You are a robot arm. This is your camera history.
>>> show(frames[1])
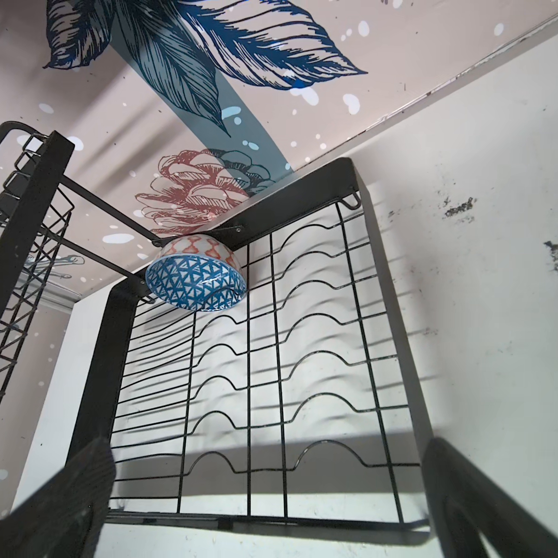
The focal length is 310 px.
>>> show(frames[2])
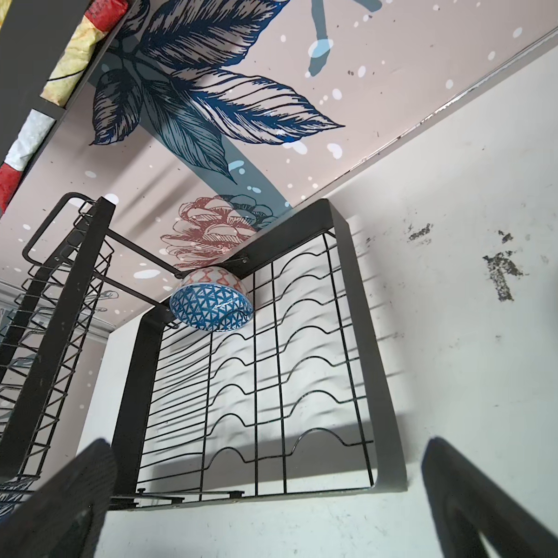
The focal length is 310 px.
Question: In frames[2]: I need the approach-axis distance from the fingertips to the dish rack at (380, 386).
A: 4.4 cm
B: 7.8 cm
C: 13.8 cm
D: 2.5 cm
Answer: C

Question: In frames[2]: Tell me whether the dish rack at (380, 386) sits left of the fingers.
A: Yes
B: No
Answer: B

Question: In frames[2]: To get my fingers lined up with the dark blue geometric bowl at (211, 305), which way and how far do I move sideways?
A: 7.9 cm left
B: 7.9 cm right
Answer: A

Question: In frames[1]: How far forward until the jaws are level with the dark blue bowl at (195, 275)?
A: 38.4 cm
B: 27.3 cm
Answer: B

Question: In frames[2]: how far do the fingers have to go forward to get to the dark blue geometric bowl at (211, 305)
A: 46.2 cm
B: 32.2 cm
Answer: B

